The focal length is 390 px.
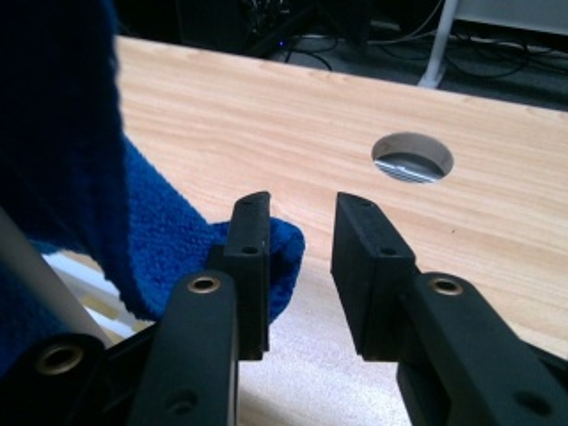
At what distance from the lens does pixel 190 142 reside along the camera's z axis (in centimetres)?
26.9

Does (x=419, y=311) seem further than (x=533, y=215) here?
No

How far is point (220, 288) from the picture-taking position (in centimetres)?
6.9

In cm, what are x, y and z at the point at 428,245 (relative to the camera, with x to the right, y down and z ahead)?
(7.4, 1.7, 20.1)

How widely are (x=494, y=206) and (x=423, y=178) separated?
42 millimetres

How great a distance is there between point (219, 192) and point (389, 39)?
1.70 m

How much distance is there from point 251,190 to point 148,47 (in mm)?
237

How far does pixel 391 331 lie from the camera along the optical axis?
8.0cm

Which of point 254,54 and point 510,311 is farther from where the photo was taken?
point 254,54

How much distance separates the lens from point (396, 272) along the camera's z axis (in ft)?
0.25

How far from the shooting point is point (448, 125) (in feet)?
0.88

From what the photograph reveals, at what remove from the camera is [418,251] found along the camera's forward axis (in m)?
0.20

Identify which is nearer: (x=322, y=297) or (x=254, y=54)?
(x=322, y=297)

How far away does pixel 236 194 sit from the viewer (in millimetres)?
232

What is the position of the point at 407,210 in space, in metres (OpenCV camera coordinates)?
(0.069, -0.001, 0.218)

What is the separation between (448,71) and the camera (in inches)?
59.97

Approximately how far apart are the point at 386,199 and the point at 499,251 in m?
0.06
